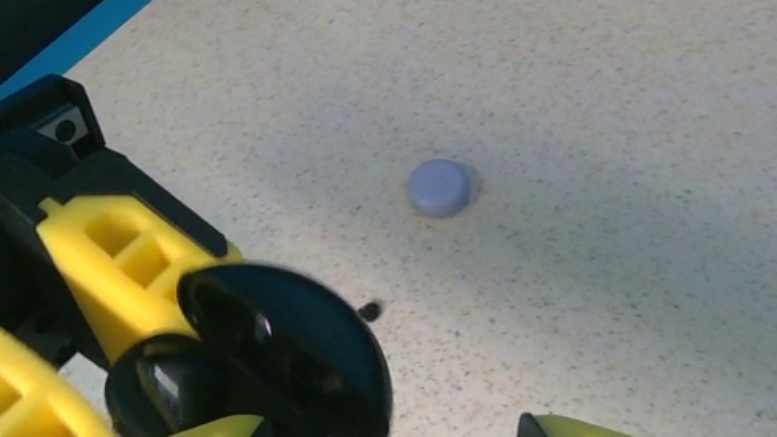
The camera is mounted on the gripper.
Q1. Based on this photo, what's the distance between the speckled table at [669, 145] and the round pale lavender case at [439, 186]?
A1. Estimated: 18.7 centimeters.

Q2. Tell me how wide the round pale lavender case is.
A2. Around 4.9 centimeters across.

